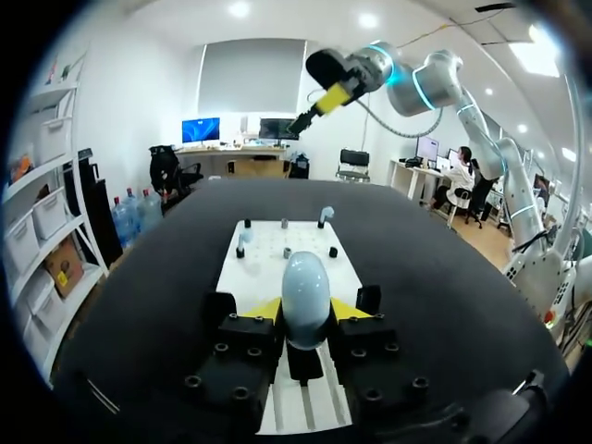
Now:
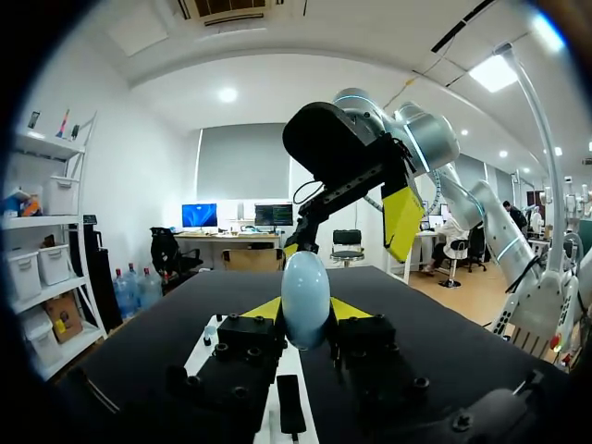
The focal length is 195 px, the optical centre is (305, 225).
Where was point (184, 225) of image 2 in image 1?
[184, 140]
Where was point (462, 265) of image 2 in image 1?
[461, 215]
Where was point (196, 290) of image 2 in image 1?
[210, 198]
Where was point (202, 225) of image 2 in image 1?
[203, 139]
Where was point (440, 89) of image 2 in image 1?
[475, 44]
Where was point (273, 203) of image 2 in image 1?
[279, 117]
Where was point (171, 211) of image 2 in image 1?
[170, 127]
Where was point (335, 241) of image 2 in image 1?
[342, 160]
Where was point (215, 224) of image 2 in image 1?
[217, 137]
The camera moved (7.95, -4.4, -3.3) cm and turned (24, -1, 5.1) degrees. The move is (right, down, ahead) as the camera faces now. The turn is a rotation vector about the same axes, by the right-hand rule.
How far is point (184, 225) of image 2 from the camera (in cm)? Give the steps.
Same point in image 1: (184, 140)
Lens distortion: too large to triangulate
Depth ~ 260.0 cm
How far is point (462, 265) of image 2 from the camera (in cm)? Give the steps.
Same point in image 1: (461, 215)
Lens distortion: too large to triangulate
Depth ~ 277.0 cm
